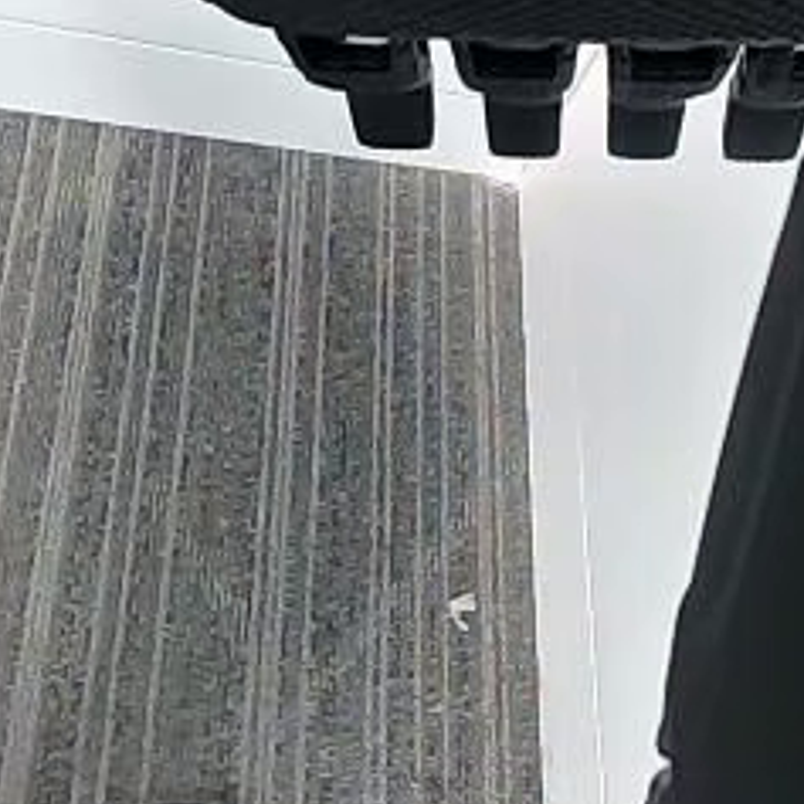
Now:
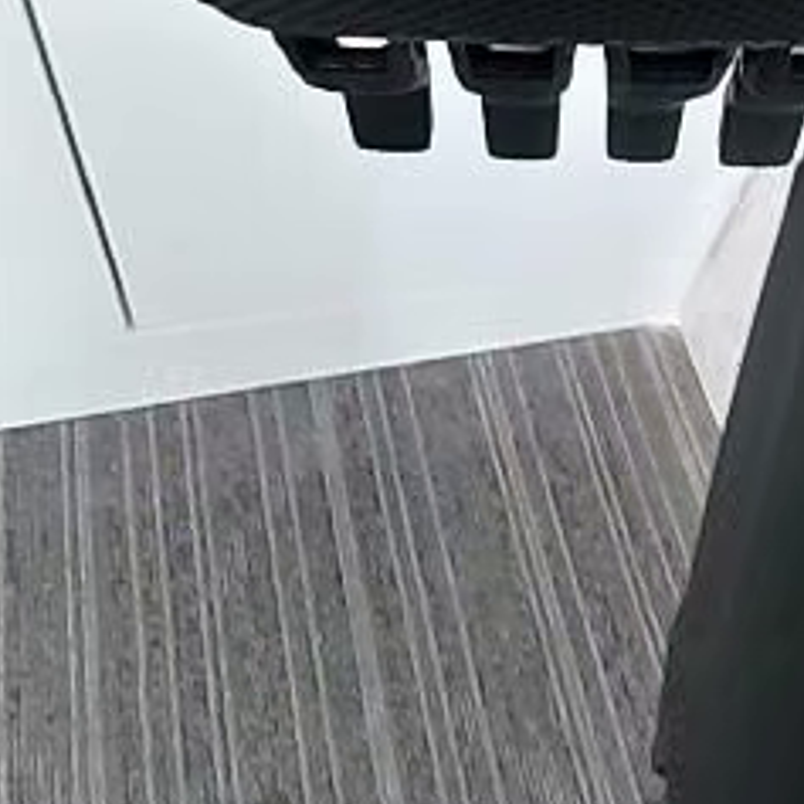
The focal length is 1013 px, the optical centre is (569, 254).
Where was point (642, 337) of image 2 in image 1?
[477, 187]
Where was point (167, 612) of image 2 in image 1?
out of view
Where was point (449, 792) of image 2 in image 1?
[112, 563]
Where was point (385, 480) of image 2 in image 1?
[151, 246]
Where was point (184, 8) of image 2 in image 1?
out of view
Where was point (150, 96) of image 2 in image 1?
out of view
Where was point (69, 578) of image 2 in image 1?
out of view
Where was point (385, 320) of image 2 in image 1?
[190, 79]
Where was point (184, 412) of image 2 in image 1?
out of view
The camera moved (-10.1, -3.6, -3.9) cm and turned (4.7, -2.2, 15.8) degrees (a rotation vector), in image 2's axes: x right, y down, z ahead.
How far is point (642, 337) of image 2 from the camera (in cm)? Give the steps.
Same point in image 1: (477, 187)
Lens distortion: small
With the camera's turn undone = (477, 187) rotated by (-4.7, 2.2, -15.8) degrees = (512, 291)
Shift in x = 512 - 642 = -130 px
Pixels from centre = 512 - 569 = -57 px
Depth = (focal length * move right - pixels from centre * move ahead) / shift = (1013 * (-10.1) - (-57) * (-3.9)) / (-130) = (-10231.3 - 222.3) / (-130) = -10453.6 / (-130) = 80.4 cm
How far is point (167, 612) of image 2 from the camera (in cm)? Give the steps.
Same point in image 1: out of view, so can't triangulate
Depth ≈ 62.4 cm
